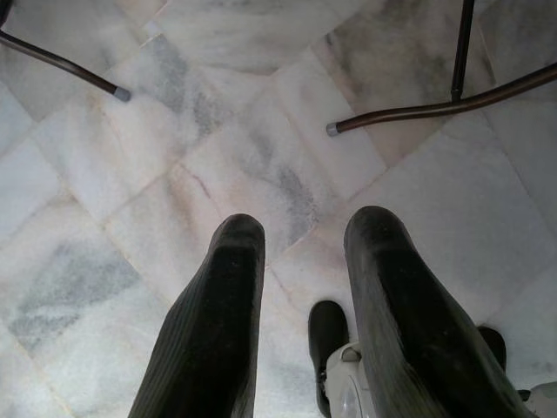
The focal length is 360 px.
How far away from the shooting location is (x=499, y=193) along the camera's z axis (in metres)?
0.683

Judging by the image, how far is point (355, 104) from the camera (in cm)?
70.5

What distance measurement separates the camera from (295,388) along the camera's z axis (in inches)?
24.86

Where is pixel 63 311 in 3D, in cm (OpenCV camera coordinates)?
(-41.3, 19.4, 66.7)

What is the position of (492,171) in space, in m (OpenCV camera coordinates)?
(0.410, -0.072, 0.688)

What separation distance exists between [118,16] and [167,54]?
0.155 metres

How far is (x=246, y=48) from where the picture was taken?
0.742m

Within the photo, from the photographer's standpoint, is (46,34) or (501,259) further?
(46,34)

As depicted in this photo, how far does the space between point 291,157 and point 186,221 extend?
240 millimetres

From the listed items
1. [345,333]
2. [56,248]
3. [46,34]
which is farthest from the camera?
[46,34]

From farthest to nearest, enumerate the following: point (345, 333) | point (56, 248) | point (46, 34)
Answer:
point (46, 34)
point (56, 248)
point (345, 333)

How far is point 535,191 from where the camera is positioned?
2.220ft

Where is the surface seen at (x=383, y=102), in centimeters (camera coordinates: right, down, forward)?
(20.1, -21.2, 70.3)

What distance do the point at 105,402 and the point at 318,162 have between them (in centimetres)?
59.6

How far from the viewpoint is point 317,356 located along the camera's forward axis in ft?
1.908

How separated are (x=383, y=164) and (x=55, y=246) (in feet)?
2.170

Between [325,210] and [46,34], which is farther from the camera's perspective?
[46,34]

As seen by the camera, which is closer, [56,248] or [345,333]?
[345,333]

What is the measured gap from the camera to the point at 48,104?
2.472 ft

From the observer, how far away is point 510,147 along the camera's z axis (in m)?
0.695

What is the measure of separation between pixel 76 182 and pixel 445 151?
737 mm

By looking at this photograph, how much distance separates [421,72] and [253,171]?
39.1cm

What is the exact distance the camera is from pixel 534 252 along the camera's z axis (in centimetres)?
65.8
